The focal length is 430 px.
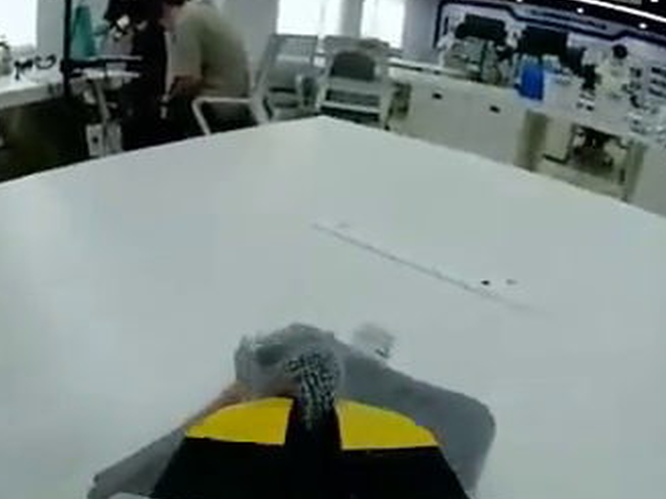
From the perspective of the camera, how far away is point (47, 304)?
33.5 centimetres

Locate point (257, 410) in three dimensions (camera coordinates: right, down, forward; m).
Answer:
(-0.018, 0.041, 0.103)

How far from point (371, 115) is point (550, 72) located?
135.1 cm

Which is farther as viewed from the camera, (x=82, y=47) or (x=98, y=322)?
(x=82, y=47)

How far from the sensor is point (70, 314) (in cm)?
33.1

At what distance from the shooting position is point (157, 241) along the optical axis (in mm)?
470

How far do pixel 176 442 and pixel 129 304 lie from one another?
0.539 feet

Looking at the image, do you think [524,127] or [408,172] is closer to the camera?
[408,172]

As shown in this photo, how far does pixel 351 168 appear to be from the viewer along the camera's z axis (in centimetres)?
80.0

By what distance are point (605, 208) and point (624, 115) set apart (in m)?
2.457

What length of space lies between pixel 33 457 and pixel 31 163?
213.8 cm

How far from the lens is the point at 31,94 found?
1.576 meters

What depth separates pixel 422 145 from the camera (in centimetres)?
103.4

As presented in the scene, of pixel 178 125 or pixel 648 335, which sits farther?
pixel 178 125

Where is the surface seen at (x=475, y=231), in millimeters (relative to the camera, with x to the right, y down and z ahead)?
(207, -23, 602)

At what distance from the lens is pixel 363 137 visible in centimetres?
104.0

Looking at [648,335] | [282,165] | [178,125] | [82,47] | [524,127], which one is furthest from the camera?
[524,127]

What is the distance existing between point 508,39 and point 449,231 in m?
5.264

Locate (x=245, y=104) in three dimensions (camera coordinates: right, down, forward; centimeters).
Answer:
(-41.0, -67.8, 191.5)

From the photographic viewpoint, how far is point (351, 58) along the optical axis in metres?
2.643

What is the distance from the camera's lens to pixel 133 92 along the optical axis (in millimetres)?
1975

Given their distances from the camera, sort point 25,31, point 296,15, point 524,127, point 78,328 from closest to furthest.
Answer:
point 78,328 → point 524,127 → point 25,31 → point 296,15

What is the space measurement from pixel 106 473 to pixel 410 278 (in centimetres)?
35.5
